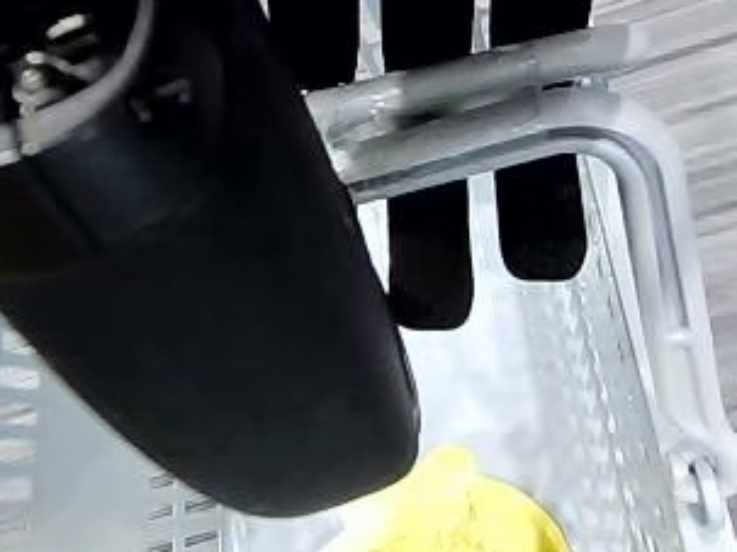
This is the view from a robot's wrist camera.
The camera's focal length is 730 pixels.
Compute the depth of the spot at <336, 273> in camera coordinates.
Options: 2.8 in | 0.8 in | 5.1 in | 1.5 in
2.8 in
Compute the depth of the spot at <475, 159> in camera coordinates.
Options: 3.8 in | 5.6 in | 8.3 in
3.8 in
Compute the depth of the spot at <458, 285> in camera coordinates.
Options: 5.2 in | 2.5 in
5.2 in
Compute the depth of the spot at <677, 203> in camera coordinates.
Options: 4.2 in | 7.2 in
4.2 in
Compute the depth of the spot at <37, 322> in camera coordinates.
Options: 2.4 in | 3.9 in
2.4 in
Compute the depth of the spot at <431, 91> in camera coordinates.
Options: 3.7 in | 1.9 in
3.7 in
